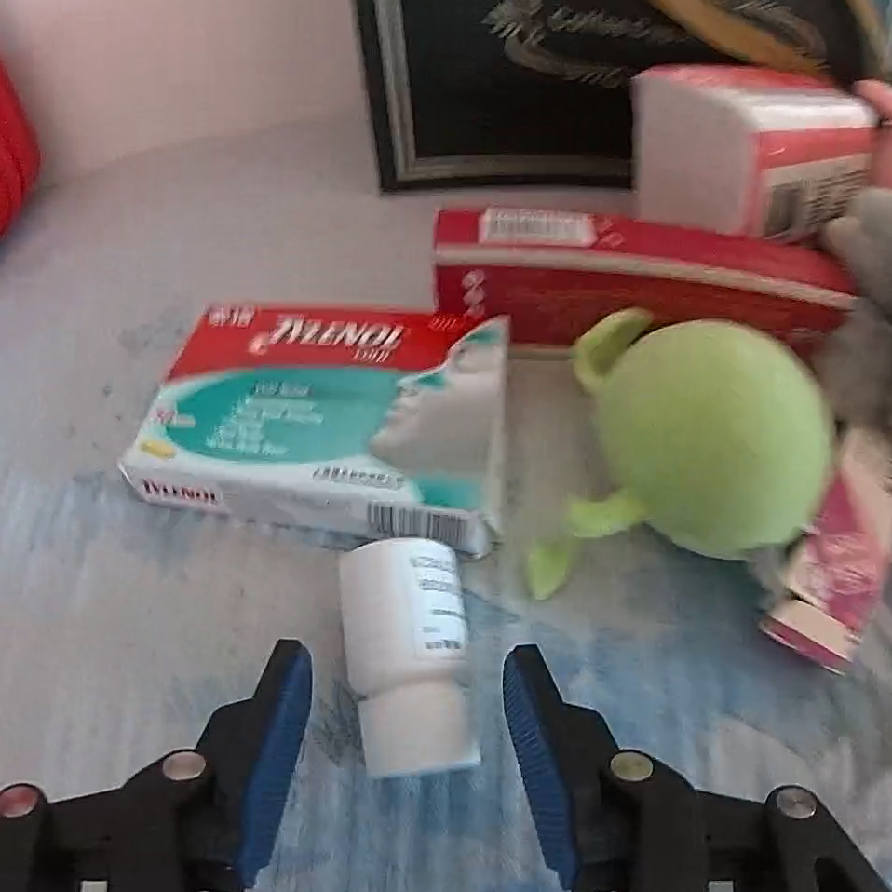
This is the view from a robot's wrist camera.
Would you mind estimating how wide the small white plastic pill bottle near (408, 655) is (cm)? Approximately 2.6 centimeters.
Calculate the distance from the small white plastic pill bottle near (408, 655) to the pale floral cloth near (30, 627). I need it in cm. I get 12.0 centimeters.
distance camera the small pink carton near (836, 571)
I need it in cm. Estimated at 11.7 centimeters.
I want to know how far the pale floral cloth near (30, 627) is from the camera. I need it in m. Its depth is about 0.147 meters.
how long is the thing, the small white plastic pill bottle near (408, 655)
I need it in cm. That's around 5.0 centimeters.
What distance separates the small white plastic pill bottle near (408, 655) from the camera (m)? Somewhere near 0.115 meters.
